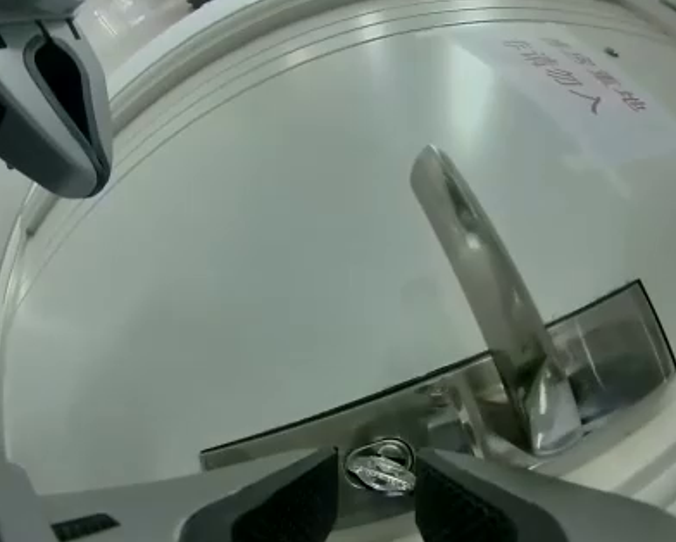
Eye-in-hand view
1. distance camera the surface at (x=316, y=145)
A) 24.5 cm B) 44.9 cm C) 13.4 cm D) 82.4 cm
A)
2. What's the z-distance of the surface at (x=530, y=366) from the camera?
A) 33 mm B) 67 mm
B)
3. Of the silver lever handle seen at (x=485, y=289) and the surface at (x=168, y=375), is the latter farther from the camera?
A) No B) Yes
B)
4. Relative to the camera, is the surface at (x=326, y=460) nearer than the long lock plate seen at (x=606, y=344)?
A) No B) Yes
B)
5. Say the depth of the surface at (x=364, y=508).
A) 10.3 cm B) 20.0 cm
A)
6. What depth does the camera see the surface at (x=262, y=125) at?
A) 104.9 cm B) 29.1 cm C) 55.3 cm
B)
